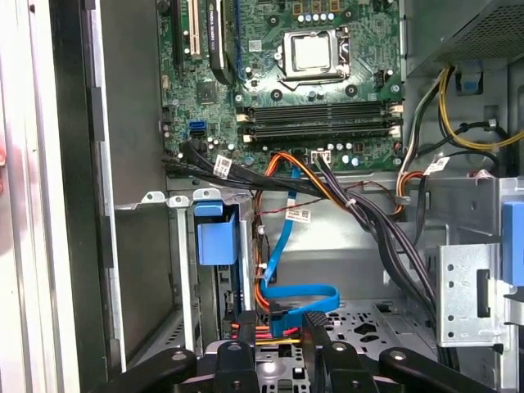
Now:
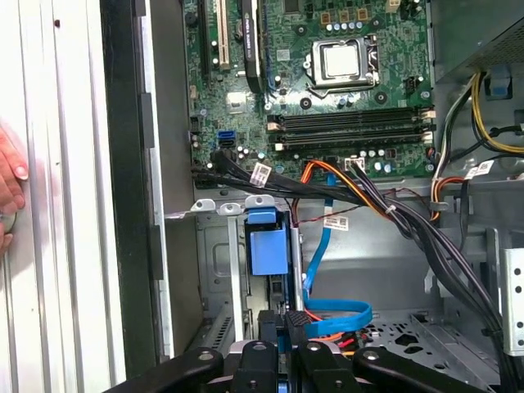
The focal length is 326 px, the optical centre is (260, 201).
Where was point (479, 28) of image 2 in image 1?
[442, 23]
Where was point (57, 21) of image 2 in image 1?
[32, 6]
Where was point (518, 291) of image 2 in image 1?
[451, 285]
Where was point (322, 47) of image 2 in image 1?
[293, 38]
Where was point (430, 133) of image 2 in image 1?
[396, 128]
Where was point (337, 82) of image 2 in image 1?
[308, 74]
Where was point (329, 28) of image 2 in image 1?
[301, 19]
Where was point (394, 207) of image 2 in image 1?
[354, 201]
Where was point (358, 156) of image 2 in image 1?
[325, 149]
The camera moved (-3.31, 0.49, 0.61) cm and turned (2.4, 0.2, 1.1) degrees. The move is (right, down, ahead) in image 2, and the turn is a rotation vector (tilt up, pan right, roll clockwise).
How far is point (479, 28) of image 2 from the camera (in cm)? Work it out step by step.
Match in image 1: (442, 23)
Lens distortion: small
Without the rotation = (442, 23) rotated by (-2.4, -0.2, -1.1) degrees = (433, 37)
Shift in x = 433 − 479 = -46 px
Pixels from centre = 433 − 260 = 173 px
Depth = (focal length × move right − pixels from centre × move ahead) ÷ shift = (326 × (-3.31) − 173 × 0.61) ÷ (-46) = (-1079.06 − 105.53) ÷ (-46) = -1184.59 ÷ (-46) = 25.8 cm
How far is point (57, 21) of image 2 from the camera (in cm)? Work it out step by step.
Match in image 1: (32, 6)
Lens distortion: small
Without the rotation = (32, 6) rotated by (-2.4, -0.2, -1.1) degrees = (32, 28)
Shift in x = 32 − 57 = -25 px
Pixels from centre = 32 − 260 = -228 px
Depth = (focal length × move right − pixels from centre × move ahead) ÷ shift = (326 × (-3.31) − (-228) × 0.61) ÷ (-25) = (-1079.06 − (-139.08)) ÷ (-25) = -939.98 ÷ (-25) = 37.6 cm
